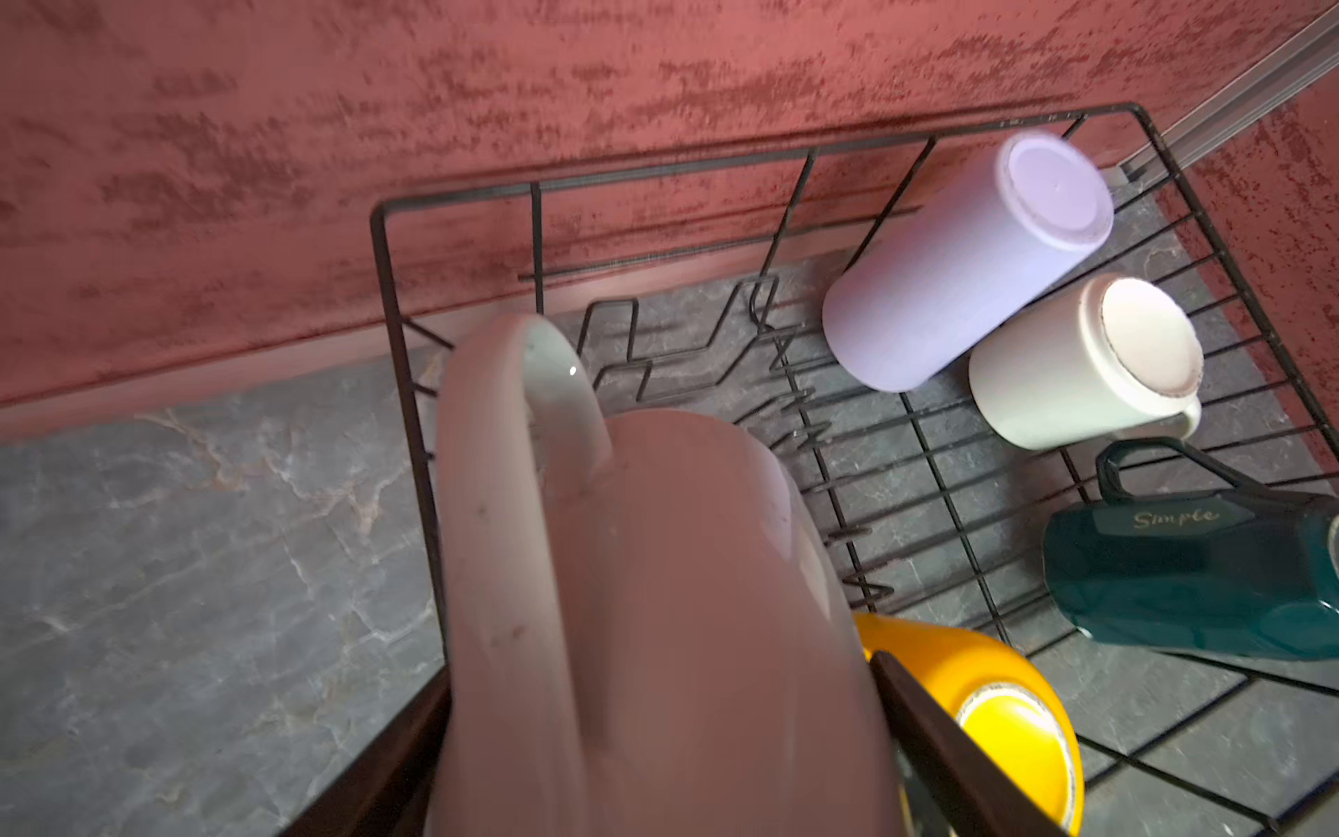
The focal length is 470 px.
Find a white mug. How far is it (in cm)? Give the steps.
Pixel: (1090, 367)
Edge pixels: (1079, 283), (1091, 437)
Span in the image = sqrt((1091 - 1079)**2 + (437 - 283)**2) = 154 px
Real span ~ 8.4 cm
Depth = focal length * real span / span in the image = 470 * 8.4 / 154 = 25.6 cm
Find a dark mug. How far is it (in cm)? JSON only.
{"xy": [1211, 570], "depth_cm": 22.7}
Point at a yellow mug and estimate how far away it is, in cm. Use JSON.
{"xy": [983, 681], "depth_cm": 17.2}
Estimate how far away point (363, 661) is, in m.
0.24
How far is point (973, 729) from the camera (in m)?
0.17
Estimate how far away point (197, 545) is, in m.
0.24
